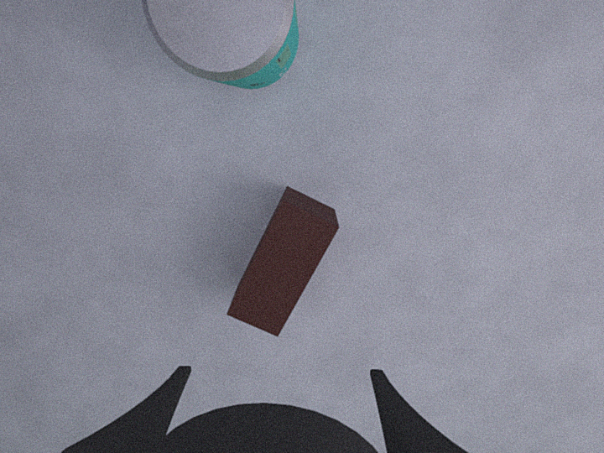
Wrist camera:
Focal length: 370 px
left or right of the gripper, the can?
left
Vertically, in the gripper's view, how far is the can from the jaws' center line?
up by 152 mm
Which way should you move, and how far in each direction, so you point directly at point (328, 88)?
right by 29 mm / up by 136 mm
